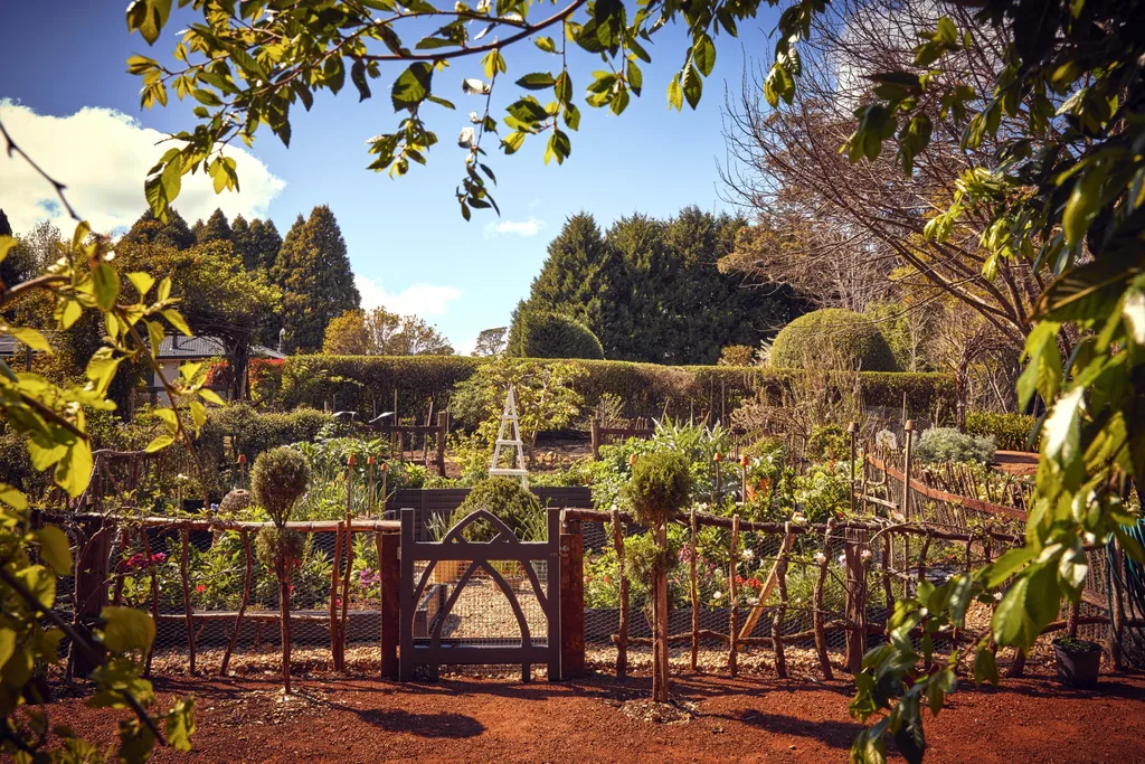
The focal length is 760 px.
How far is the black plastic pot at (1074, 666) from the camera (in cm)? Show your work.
Endpoints: (1076, 638), (1076, 688)
Actual size ~ 26.8 cm
Size in the image = 688 - 638 = 50 px
Distance = focal length * actual size / size in the image = 760 * 26.8 / 50 = 407.4 cm
